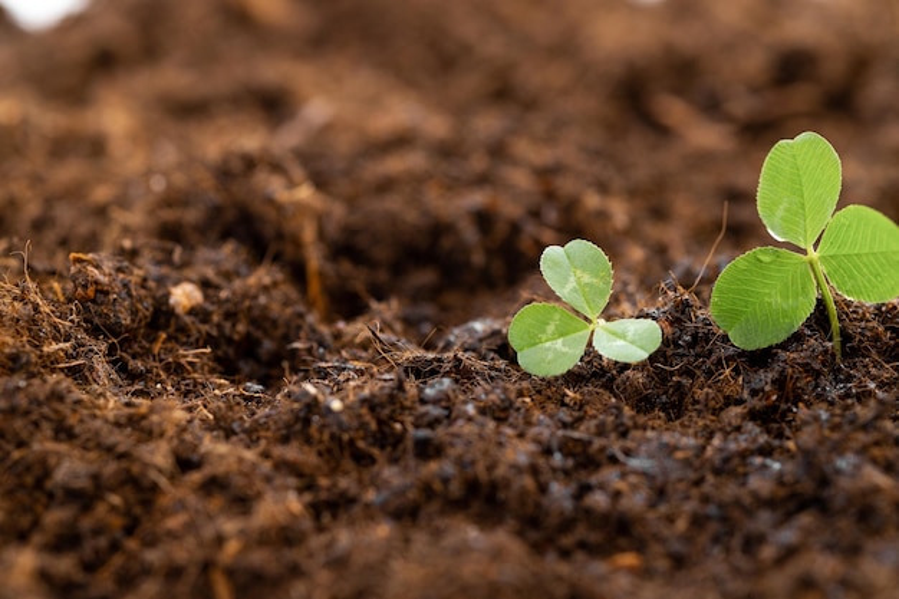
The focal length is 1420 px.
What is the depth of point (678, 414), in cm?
19.4
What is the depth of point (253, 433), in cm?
19.0
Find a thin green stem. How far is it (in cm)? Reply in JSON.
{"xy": [827, 302], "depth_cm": 19.4}
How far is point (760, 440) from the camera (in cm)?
18.4
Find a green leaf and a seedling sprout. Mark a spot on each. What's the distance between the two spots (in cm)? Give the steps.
Green leaf: at (799, 188), depth ~ 19.5 cm
Seedling sprout: at (569, 331), depth ~ 19.7 cm
Offset in the image plane ~ 3.7 cm
Depth offset = 19.7 - 19.5 = 0.2 cm
Total distance = sqrt(offset in the image plane**2 + depth offset**2) = sqrt(3.7**2 + 0.2**2) = 3.7 cm
